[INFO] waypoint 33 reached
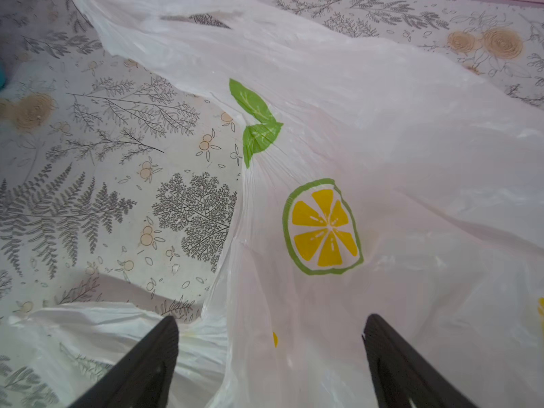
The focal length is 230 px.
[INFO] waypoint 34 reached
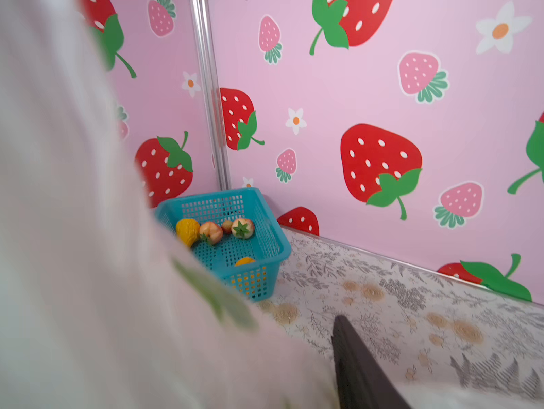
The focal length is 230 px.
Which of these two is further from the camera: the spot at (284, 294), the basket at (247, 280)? spot at (284, 294)
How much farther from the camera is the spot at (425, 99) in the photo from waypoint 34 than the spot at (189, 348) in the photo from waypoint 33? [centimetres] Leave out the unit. 24.3
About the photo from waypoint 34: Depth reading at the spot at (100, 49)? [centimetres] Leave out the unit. 48.8
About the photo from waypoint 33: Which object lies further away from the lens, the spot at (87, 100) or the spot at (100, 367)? spot at (87, 100)
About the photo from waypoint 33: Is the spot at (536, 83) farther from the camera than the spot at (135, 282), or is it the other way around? spot at (536, 83)
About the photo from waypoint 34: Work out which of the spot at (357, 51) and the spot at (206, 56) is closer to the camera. spot at (357, 51)
